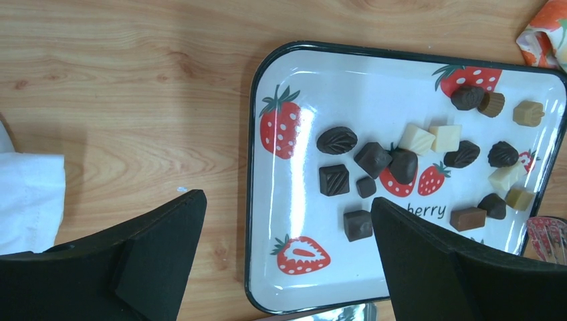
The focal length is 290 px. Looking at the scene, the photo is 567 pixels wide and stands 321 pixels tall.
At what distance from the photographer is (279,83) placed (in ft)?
0.795

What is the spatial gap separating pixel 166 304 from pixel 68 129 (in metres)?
0.187

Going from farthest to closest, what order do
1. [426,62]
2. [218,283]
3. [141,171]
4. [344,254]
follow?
[344,254], [218,283], [426,62], [141,171]

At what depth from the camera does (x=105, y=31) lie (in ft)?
0.683

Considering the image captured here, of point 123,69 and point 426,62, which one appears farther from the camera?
point 426,62

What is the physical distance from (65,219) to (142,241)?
8.27 inches

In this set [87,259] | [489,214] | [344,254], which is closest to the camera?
[87,259]

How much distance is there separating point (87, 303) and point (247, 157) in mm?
200

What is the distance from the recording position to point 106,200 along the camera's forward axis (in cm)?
24.2

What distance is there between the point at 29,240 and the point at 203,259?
133 millimetres

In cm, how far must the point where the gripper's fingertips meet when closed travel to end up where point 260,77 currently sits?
12.0

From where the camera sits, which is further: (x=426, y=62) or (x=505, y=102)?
(x=505, y=102)

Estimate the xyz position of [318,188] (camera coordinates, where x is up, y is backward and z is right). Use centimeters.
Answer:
(-2.4, -28.3, 2.9)

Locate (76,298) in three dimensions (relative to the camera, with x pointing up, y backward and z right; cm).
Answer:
(-2.9, -6.1, -4.5)

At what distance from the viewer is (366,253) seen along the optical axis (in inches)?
12.67

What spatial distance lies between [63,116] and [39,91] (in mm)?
21

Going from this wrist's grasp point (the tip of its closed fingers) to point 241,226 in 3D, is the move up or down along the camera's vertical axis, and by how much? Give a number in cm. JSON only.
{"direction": "down", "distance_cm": 4.2}

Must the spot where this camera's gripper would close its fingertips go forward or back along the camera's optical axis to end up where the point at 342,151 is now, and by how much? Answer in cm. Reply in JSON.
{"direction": "forward", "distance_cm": 11.5}

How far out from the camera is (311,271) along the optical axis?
31.0cm

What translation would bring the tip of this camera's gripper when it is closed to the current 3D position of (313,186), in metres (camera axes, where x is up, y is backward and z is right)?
(-0.004, -0.132, 0.025)

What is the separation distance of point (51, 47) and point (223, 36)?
0.122m

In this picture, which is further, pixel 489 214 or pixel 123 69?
pixel 489 214

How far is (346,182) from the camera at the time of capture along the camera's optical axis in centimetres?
27.7

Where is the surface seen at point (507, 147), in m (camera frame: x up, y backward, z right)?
(0.018, -0.316, 0.242)

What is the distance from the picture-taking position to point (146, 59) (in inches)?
8.65

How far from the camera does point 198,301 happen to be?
292 mm

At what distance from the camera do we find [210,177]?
258mm
